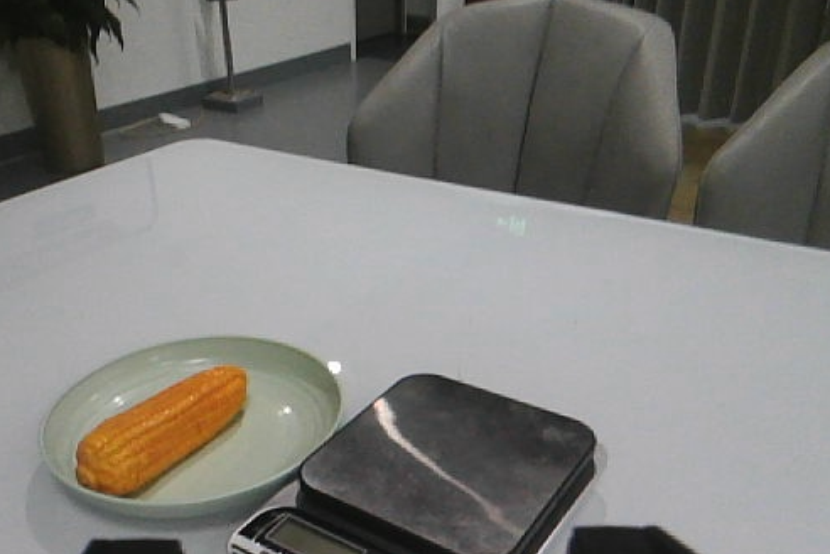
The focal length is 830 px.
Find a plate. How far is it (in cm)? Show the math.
Location: (291, 411)
Opposite edges: (42, 457), (340, 397)
Apparent size = √((340 - 42)² + (457 - 397)²) = 304 px
Physical size ≈ 19.2 cm
Distance = focal length × physical size / apparent size = 830 × 19.2 / 304 = 52.4 cm
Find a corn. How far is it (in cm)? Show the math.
Location: (137, 445)
Opposite edges: (79, 478), (246, 389)
Apparent size = √((246 - 79)² + (478 - 389)²) = 189 px
Physical size ≈ 12.4 cm
Distance = focal length × physical size / apparent size = 830 × 12.4 / 189 = 54.5 cm
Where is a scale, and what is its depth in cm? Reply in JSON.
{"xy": [412, 526], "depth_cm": 43.1}
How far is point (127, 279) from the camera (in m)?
0.805
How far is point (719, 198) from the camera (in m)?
1.020
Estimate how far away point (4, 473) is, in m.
0.547
